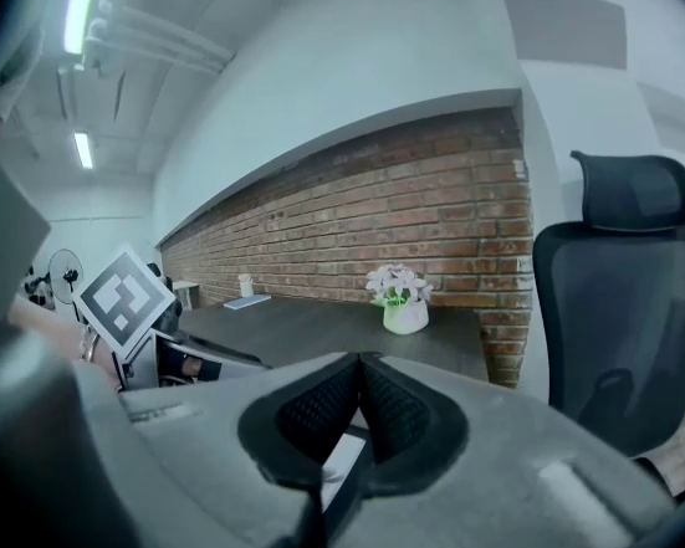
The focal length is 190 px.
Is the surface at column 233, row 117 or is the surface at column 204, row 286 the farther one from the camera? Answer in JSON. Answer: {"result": "surface at column 204, row 286"}
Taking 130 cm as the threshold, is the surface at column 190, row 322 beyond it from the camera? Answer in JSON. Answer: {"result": false}
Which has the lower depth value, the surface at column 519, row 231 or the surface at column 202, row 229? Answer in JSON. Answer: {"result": "surface at column 519, row 231"}
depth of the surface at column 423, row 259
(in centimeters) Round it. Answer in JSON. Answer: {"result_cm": 62}
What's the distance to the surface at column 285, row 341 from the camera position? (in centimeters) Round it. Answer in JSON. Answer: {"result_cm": 51}
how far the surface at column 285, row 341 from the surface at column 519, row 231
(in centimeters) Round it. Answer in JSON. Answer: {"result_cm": 78}
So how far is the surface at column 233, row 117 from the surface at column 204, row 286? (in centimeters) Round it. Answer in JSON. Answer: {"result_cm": 162}
